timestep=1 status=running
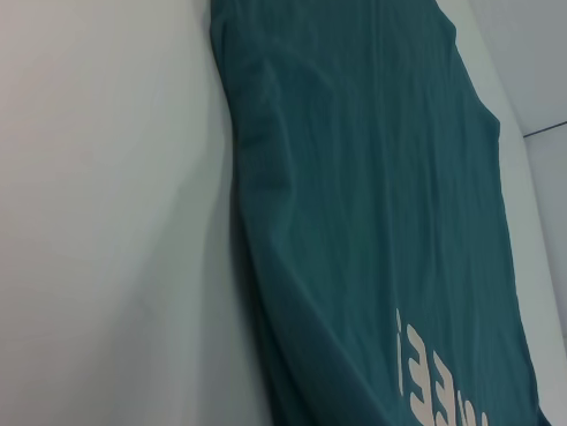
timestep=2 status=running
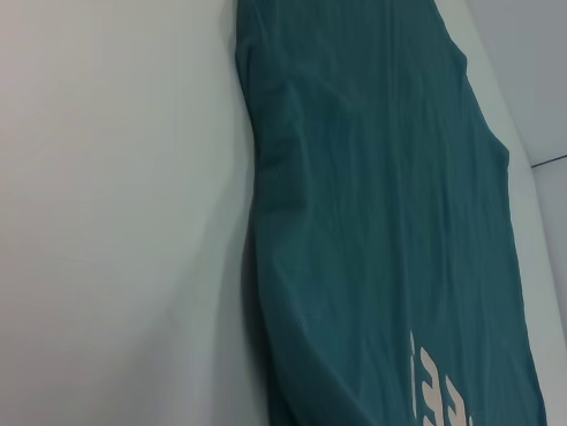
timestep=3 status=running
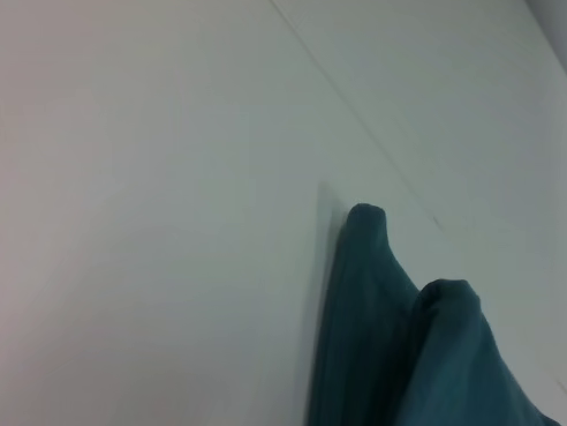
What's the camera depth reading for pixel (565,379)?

Around 423 mm.

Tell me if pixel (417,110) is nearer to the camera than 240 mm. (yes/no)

no

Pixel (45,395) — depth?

Depth: 150 mm.

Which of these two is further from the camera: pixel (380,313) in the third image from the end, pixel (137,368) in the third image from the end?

It would be pixel (380,313) in the third image from the end.

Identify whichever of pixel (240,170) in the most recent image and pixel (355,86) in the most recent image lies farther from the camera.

My answer is pixel (355,86) in the most recent image.

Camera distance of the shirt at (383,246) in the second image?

The shirt at (383,246) in the second image sits about 374 mm away.

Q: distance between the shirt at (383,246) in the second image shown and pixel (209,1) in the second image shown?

Estimated: 162 mm.

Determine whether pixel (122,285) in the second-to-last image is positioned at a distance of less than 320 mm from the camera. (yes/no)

yes

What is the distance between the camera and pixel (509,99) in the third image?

Close to 589 mm.

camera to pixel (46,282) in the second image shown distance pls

Roughly 163 mm from the viewpoint.

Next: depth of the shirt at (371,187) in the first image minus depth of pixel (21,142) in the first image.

219 mm.

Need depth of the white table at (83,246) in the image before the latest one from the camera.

Maybe 176 mm.

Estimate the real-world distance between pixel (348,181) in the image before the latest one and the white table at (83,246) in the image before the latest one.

Estimated: 197 mm.

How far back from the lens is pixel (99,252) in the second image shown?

Close to 181 mm.

